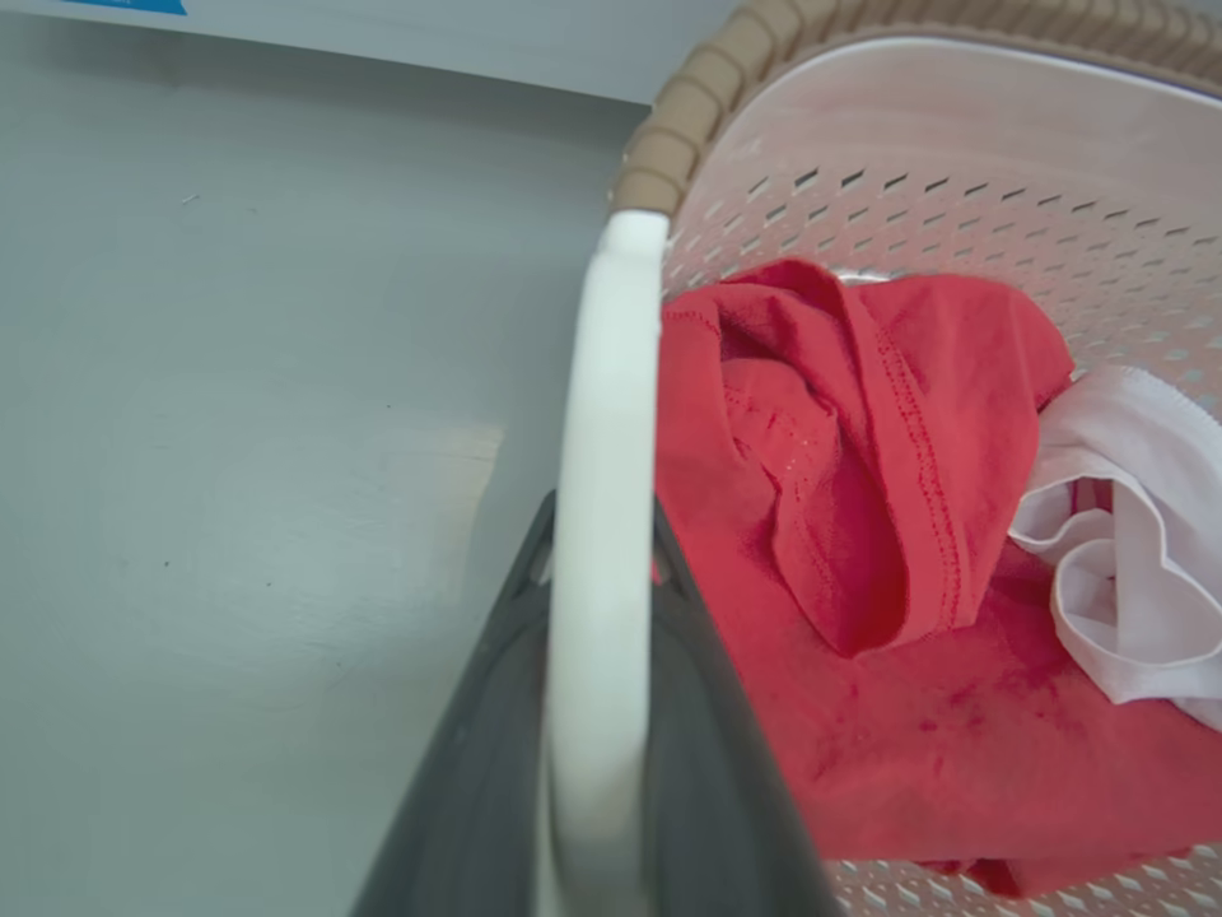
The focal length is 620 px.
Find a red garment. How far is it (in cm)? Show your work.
Position in the image: (853, 396)
Edge pixels: (686, 294), (1163, 854)
Apparent size = sqrt((1163 - 686)**2 + (854 - 294)**2) = 736 px
Actual size ~ 21.0 cm
Distance = focal length * actual size / apparent size = 620 * 21.0 / 736 = 17.7 cm
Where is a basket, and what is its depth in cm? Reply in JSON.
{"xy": [1102, 154], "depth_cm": 15.6}
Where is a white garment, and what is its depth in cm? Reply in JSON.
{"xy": [1209, 615], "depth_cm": 16.8}
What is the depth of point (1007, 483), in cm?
18.5
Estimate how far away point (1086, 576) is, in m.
0.190
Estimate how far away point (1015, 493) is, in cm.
18.4
